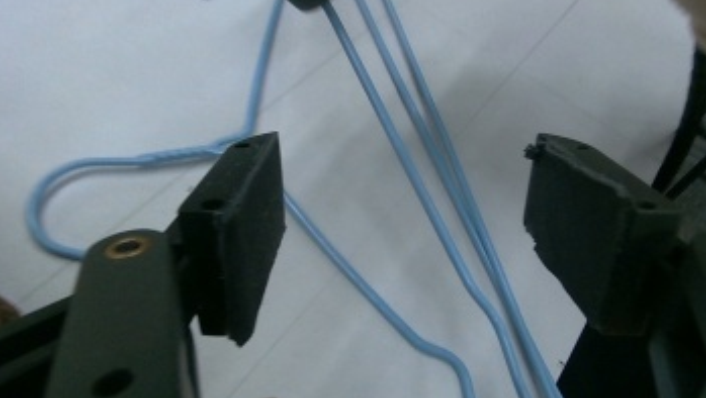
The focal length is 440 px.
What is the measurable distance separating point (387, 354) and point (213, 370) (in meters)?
0.07

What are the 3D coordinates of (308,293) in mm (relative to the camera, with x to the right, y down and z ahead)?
(-20, 43, 201)

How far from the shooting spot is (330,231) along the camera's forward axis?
0.22 metres

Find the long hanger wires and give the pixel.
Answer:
(425, 194)

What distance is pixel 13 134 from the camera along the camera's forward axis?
224 millimetres

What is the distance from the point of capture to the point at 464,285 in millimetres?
210

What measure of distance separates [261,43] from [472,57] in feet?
0.44

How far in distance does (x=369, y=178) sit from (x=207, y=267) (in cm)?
16.0

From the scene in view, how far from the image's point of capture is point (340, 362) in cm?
18.7

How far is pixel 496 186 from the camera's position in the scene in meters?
0.24

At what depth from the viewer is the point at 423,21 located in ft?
0.98

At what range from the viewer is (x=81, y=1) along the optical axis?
273 mm

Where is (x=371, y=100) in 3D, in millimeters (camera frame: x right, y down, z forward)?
(11, -59, 260)

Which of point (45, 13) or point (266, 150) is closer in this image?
point (266, 150)

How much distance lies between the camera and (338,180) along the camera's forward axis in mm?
231

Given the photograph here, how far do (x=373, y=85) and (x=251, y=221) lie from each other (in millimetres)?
196

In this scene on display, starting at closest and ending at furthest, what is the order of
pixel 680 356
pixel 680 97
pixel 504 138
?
pixel 680 356 → pixel 504 138 → pixel 680 97

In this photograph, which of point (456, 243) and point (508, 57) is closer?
point (456, 243)
